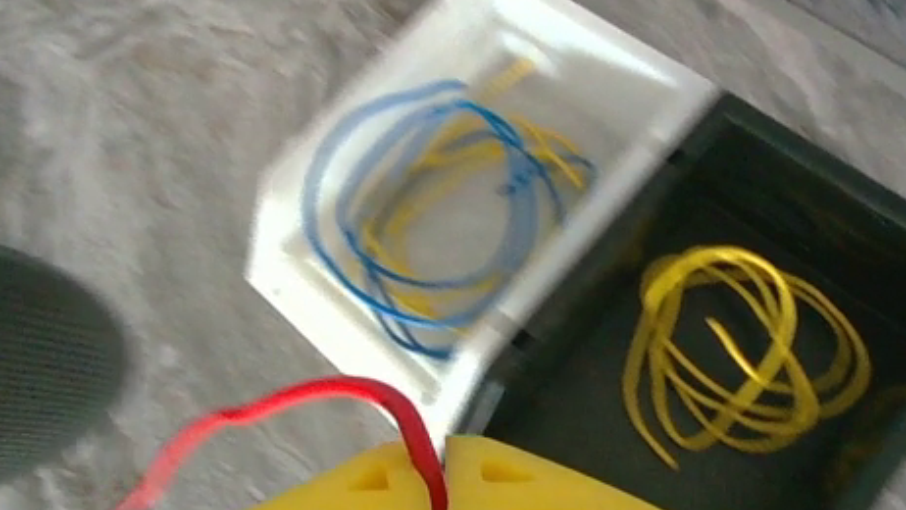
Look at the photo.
Real-world size, the white tray near (601, 87) vs the yellow coil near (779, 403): the larger one is the white tray.
With the white tray near (601, 87) as the reference, the yellow coil lies to the right in the picture.
